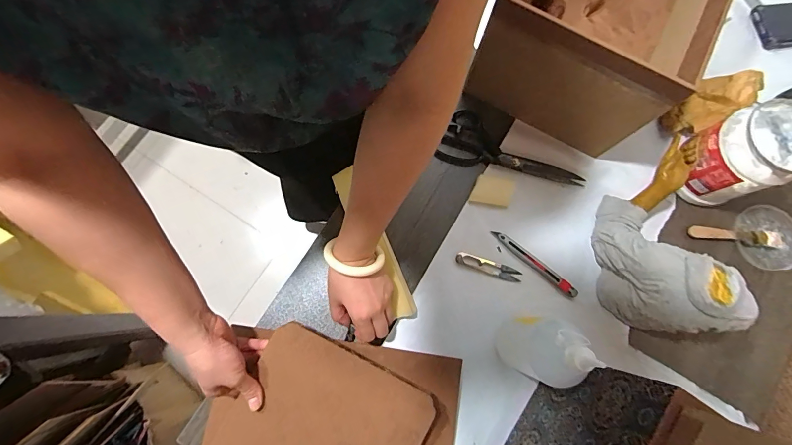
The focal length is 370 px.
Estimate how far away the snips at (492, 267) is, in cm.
56.9
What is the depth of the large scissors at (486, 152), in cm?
58.3
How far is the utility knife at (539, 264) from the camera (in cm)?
55.3
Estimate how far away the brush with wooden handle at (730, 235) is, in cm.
58.5
